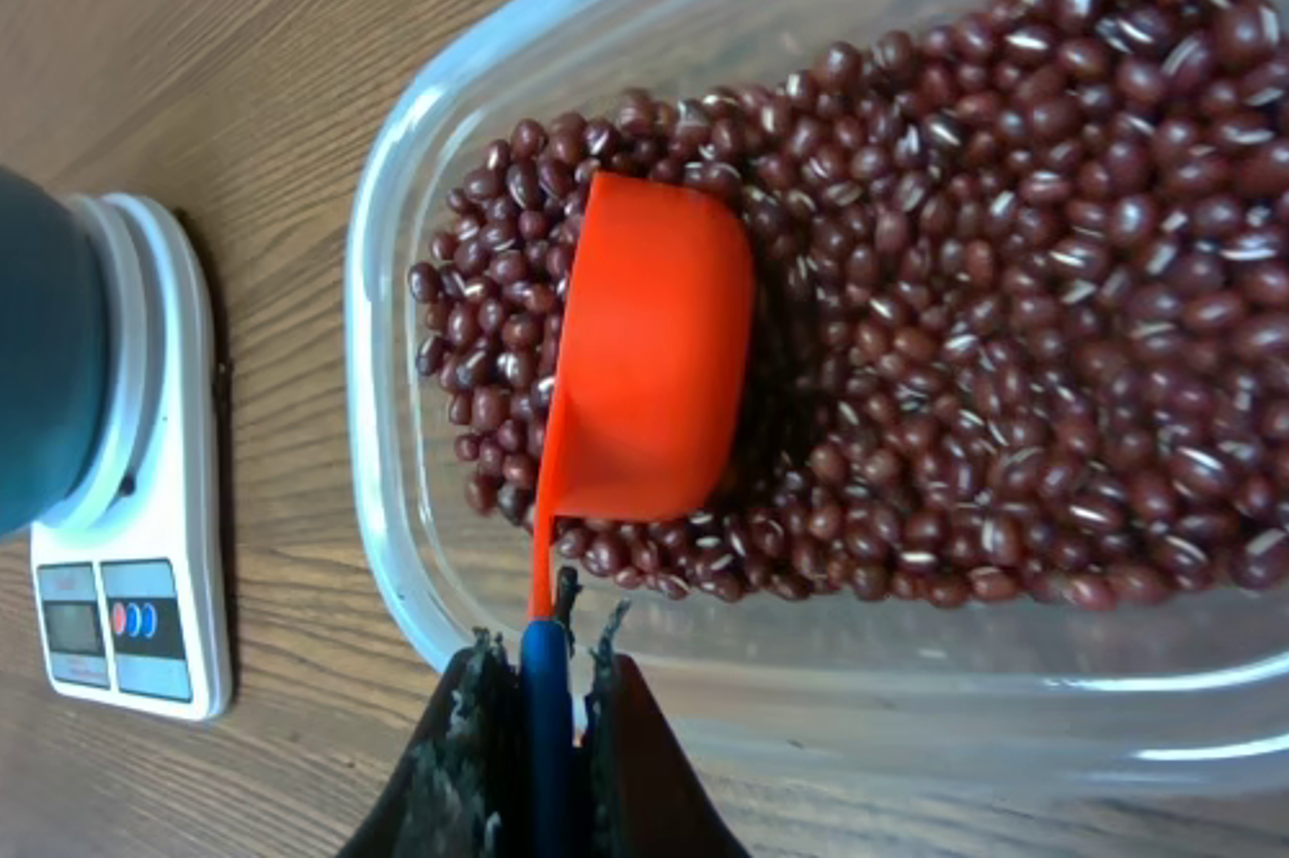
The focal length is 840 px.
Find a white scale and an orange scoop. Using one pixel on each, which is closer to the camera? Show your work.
White scale: pixel (125, 544), depth ≈ 34.0 cm
Orange scoop: pixel (658, 320), depth ≈ 12.7 cm
Compare the depths: 12.7 < 34.0
Closer: orange scoop
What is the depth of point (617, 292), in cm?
12.8
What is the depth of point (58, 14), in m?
0.49
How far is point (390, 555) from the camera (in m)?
0.15
